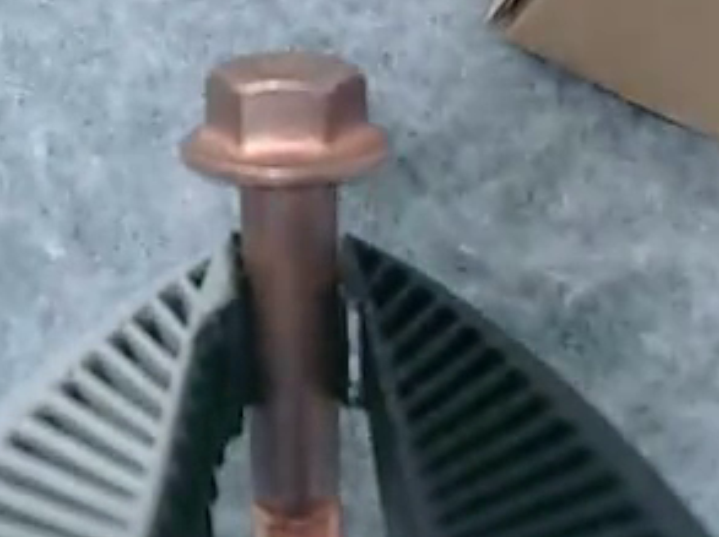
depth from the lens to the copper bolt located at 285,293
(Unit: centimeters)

11.8 centimeters

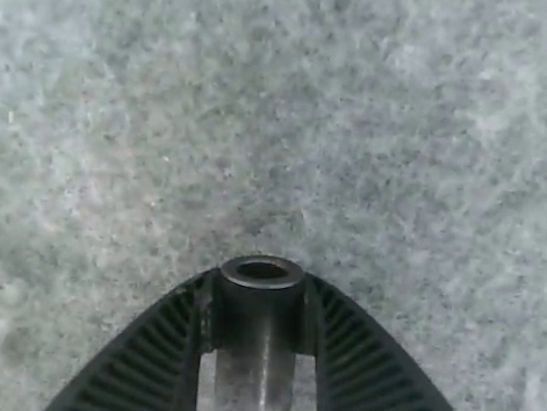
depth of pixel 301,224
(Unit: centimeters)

13.0 centimeters

